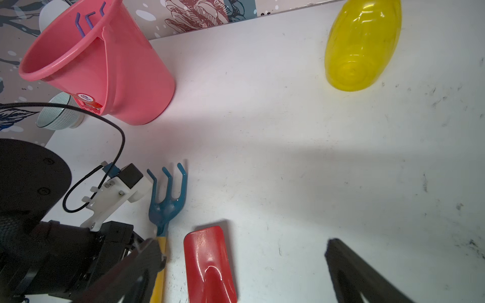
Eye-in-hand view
What's the remaining forward stroke to the red shovel (cm)? Tell me briefly.
About 7 centimeters.
For the pink bucket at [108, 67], give the up-or-down offset from the gripper's boresight in the wrist image. In cm, please. Tell me briefly.
I'd say 8 centimeters up.
Which way should you move, and how far in each direction, so you point directly at the red shovel (cm)? Tell me briefly.
I'd say 5 centimeters left and 16 centimeters down.
Which way should the end effector shift to line up with the pink bucket, left or right? Tell me briefly.
My answer: left.
please estimate depth for the pink bucket
In cm, please. Tell me briefly.
It's about 26 centimeters away.
